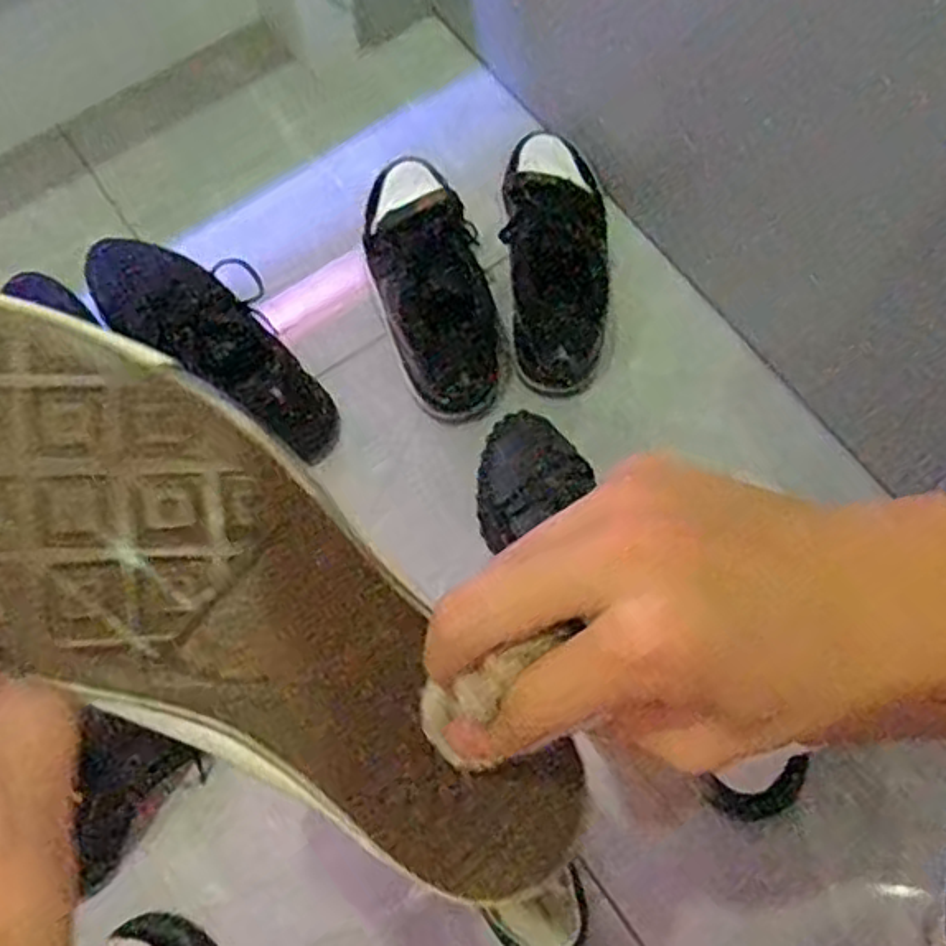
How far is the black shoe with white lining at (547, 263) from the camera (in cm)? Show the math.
Opposite edges: (547, 132), (562, 396)
True size ≈ 26.5 cm
Size in the image = √((562 − 547)² + (396 − 132)²) = 264 px
Focal length ≈ 920 px
Distance from the camera = focal length × true size / size in the image = 920 × 26.5 / 264 = 92.3 cm
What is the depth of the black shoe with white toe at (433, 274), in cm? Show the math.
Opposite edges: (395, 159), (480, 416)
True size ≈ 26.9 cm
Size in the image = √((480 − 395)² + (416 − 159)²) = 271 px
Distance from the camera = focal length × true size / size in the image = 920 × 26.9 / 271 = 91.3 cm
